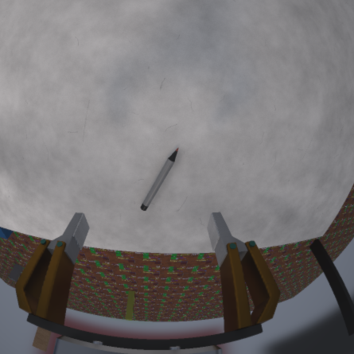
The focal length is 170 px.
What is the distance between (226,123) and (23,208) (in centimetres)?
37.9

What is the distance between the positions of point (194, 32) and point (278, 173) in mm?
227

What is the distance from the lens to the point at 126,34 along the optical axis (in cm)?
13.3

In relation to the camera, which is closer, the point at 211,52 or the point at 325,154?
the point at 211,52

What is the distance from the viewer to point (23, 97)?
0.468ft

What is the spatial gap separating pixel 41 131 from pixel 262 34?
0.31 metres

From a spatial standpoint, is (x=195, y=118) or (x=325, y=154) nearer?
(x=195, y=118)

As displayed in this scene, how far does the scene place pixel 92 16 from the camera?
11.3 cm

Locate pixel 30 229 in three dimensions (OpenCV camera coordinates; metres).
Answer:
(-0.318, 0.116, 0.261)

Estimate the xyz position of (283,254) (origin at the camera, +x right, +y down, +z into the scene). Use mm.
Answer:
(1462, 990, 1826)

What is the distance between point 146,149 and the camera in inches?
8.01

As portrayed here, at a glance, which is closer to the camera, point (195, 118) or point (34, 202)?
point (195, 118)

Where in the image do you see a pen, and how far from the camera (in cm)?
(159,180), 21.6 cm

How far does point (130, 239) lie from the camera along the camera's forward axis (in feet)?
0.93

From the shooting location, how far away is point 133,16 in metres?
0.12

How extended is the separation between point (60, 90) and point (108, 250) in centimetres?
163.4

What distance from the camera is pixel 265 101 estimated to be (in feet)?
0.60

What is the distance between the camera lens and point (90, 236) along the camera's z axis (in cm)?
27.5
